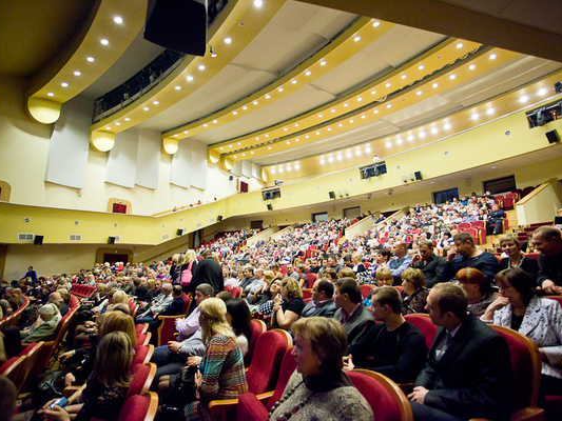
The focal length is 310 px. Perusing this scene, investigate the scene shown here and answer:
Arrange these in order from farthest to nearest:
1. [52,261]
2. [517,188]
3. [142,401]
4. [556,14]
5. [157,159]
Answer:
[157,159]
[52,261]
[517,188]
[556,14]
[142,401]

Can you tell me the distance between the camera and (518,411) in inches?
47.4

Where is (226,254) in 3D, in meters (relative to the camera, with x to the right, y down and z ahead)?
(-2.43, 1.95, 13.90)

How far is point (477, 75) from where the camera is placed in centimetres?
1012

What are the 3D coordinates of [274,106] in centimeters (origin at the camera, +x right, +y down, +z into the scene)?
(-25, -444, 1322)

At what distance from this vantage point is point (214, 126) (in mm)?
13789

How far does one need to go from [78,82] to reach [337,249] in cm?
1003

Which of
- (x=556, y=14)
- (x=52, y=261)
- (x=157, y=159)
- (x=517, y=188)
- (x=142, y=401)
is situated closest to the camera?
(x=142, y=401)

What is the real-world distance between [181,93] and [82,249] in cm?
762

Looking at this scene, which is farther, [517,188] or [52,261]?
[52,261]

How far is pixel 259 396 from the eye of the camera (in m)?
1.73

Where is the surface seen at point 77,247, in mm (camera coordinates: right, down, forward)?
(-8165, 1502, 12682)

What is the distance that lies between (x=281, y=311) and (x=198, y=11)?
3.08 metres

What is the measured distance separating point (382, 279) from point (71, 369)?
2685 mm

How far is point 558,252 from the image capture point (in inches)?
80.5

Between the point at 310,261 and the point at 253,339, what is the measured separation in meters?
4.26

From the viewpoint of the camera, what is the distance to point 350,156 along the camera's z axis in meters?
16.3

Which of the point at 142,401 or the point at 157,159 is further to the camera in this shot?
the point at 157,159

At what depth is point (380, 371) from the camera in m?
1.54

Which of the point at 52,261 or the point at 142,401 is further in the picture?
the point at 52,261

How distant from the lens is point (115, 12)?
729cm

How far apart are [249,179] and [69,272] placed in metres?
10.7

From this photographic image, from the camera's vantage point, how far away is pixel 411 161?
451 inches
